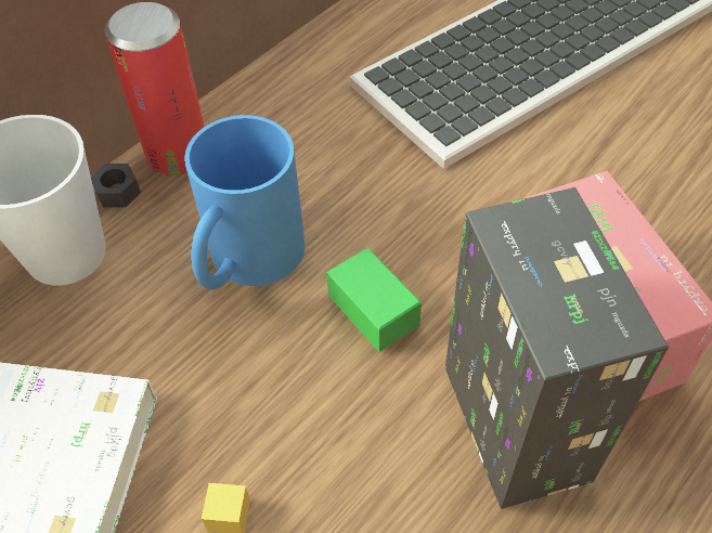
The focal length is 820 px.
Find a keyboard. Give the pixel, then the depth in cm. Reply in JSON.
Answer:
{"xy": [540, 48], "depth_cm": 74.0}

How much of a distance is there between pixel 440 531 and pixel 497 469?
0.053m

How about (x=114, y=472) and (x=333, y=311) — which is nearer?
(x=114, y=472)

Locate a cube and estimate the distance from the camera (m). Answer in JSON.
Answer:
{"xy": [225, 508], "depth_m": 0.486}

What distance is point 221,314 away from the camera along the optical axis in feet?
1.956

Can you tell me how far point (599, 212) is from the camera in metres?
0.539

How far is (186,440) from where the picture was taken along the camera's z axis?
0.537 metres

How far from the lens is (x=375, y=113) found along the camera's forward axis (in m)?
0.719

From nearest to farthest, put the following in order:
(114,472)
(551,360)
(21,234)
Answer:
(551,360) < (114,472) < (21,234)

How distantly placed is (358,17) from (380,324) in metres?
0.374

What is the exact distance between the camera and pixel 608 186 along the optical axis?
553 mm

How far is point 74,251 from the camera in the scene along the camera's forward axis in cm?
58.8

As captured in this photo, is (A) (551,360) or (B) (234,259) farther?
(B) (234,259)

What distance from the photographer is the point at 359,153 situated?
69.0 cm

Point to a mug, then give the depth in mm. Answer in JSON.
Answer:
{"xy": [248, 218], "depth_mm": 549}

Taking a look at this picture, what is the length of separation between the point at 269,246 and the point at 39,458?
20.3 centimetres

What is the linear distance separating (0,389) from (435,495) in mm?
289

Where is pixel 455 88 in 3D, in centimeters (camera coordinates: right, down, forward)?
(8.6, -15.4, 71.1)

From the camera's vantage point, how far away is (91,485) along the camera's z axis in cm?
49.2

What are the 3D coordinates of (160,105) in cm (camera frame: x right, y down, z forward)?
(-14.5, -12.0, 61.5)

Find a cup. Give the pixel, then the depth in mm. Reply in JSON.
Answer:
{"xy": [28, 171], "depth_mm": 605}
